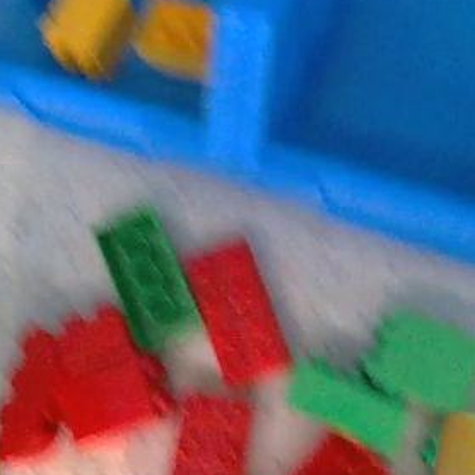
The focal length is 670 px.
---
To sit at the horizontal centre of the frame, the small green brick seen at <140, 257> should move right.
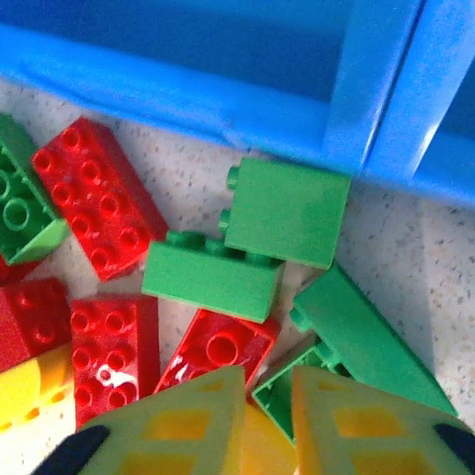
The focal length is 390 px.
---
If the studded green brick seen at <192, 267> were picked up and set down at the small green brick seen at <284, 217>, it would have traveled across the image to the right.
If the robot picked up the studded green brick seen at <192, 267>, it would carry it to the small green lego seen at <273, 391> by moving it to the right in the frame.
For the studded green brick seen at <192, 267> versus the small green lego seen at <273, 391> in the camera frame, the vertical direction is up.
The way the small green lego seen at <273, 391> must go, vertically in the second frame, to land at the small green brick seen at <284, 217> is up.
